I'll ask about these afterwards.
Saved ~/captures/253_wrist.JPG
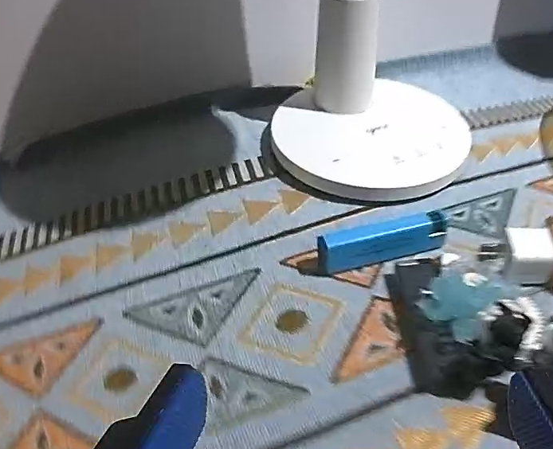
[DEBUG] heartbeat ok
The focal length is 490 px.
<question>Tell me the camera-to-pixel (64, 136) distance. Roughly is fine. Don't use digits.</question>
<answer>Thirty-nine centimetres</answer>
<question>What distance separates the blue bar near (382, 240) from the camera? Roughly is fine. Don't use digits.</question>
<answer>Twenty-seven centimetres</answer>
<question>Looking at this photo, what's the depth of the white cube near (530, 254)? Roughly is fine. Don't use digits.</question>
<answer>Twenty-five centimetres</answer>
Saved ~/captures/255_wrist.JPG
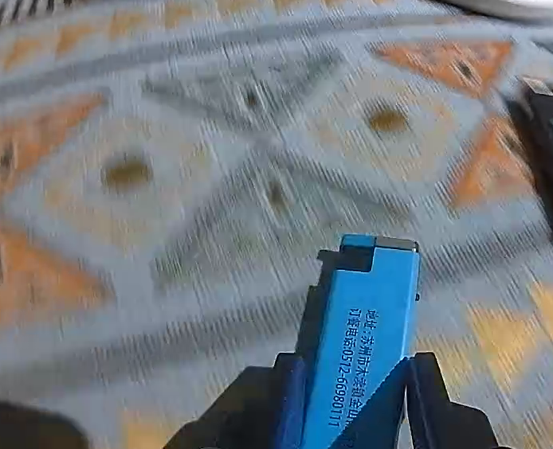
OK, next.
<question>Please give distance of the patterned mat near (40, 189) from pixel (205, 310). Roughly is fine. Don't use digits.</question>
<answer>Eight centimetres</answer>
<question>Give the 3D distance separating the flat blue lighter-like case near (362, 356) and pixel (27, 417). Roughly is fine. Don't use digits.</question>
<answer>Nine centimetres</answer>
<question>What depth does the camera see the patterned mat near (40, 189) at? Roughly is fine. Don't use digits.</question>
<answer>Sixteen centimetres</answer>
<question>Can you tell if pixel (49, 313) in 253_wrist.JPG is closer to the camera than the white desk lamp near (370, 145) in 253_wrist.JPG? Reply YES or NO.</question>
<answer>YES</answer>
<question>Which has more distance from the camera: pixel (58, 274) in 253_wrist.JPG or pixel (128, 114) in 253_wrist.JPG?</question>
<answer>Pixel (128, 114) in 253_wrist.JPG</answer>
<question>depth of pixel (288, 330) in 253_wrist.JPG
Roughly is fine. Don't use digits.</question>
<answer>Twenty-six centimetres</answer>
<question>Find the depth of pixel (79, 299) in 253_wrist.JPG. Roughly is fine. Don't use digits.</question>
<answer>Twenty-eight centimetres</answer>
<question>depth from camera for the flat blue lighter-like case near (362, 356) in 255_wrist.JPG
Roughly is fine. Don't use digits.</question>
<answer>Twelve centimetres</answer>
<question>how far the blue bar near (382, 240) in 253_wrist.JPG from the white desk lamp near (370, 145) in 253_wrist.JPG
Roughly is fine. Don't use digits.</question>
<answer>Ten centimetres</answer>
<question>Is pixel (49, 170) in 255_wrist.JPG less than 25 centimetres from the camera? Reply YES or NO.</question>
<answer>YES</answer>
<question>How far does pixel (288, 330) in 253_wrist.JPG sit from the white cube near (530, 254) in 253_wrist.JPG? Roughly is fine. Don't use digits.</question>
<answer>Fourteen centimetres</answer>
